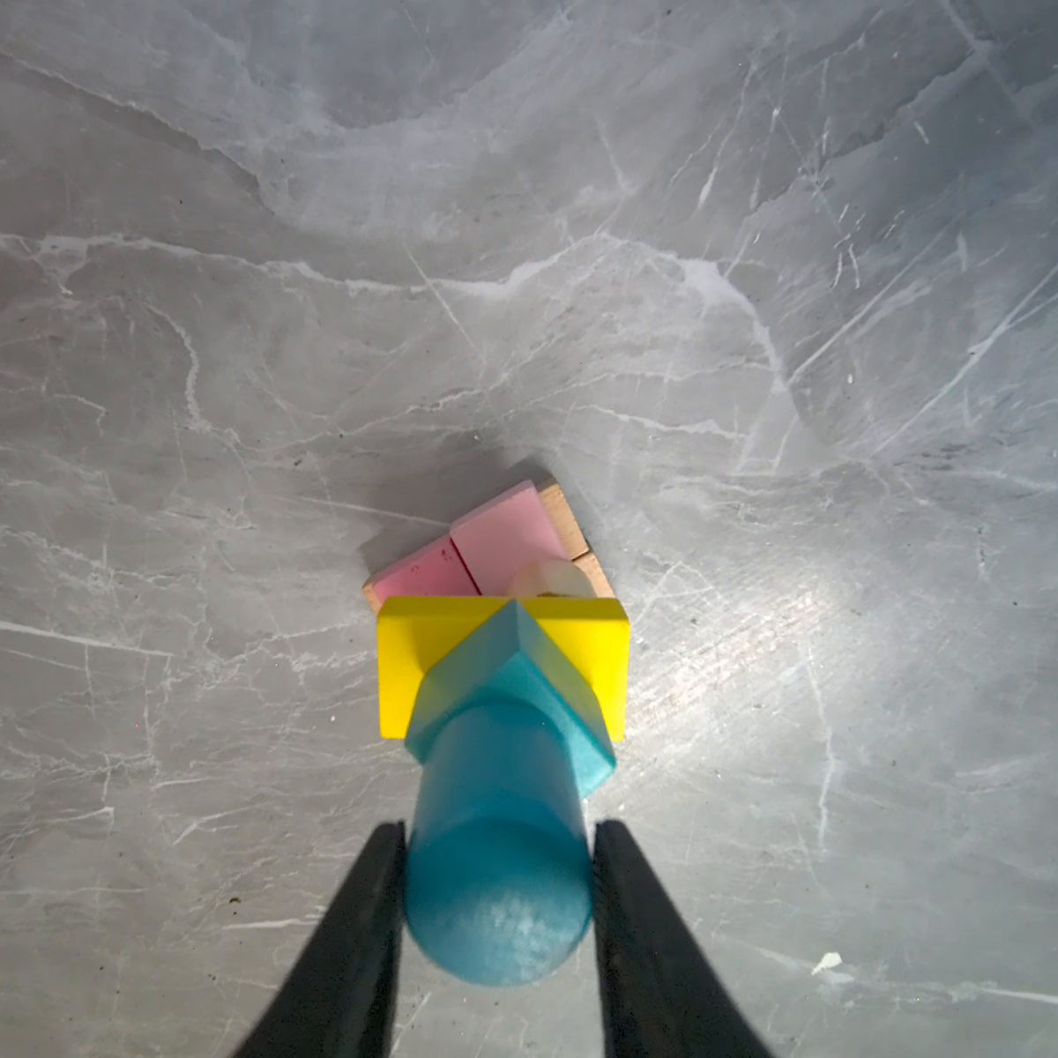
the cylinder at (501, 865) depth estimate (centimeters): 8.1
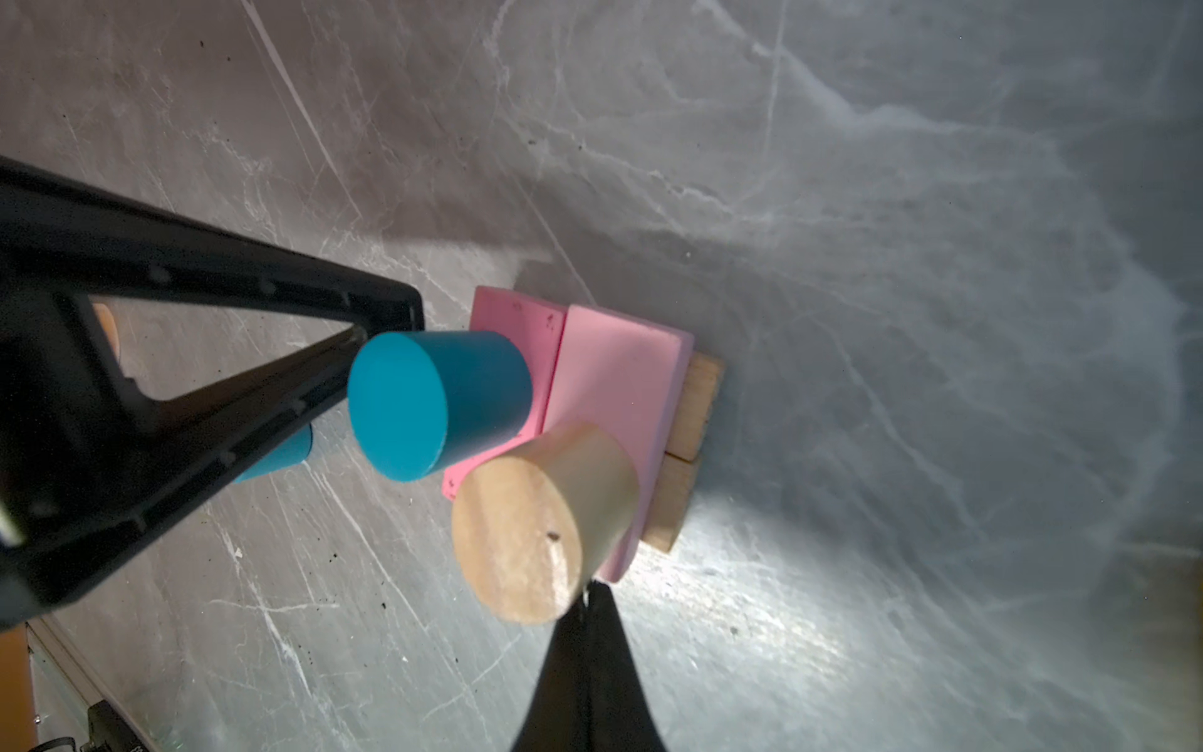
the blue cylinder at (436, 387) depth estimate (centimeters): 8.5
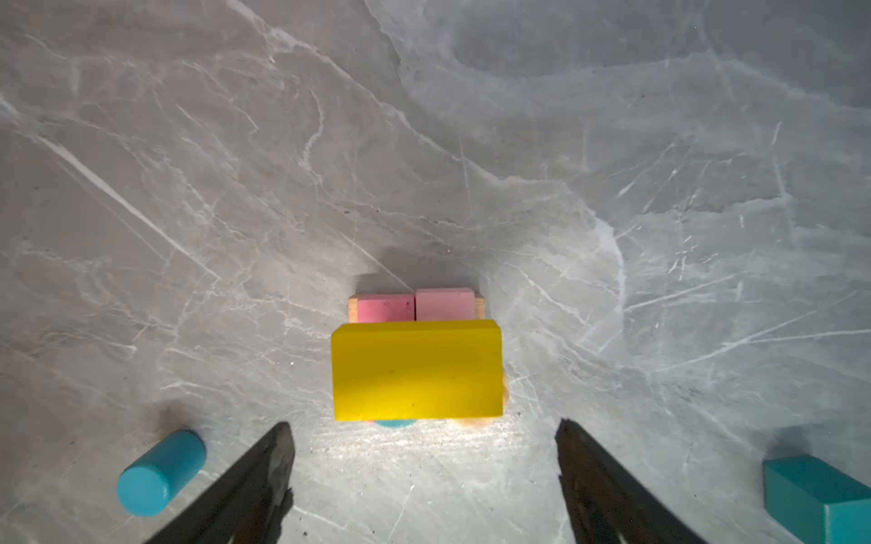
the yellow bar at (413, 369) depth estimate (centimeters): 10.7
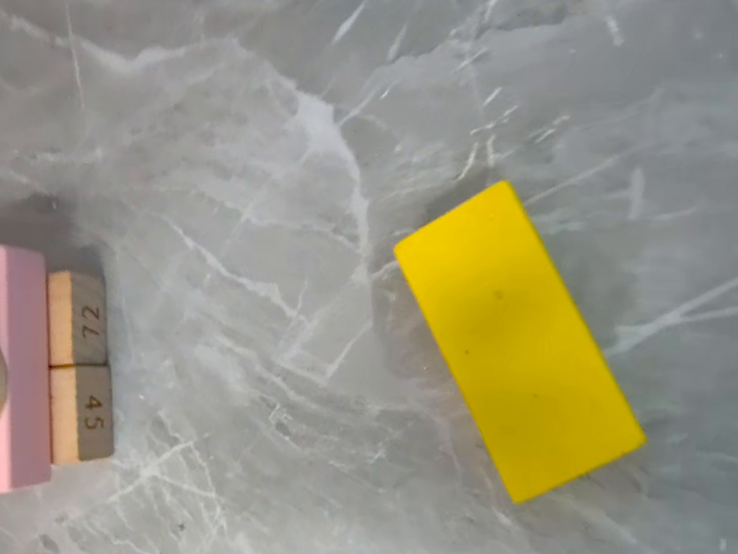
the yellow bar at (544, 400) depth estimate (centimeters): 13.6
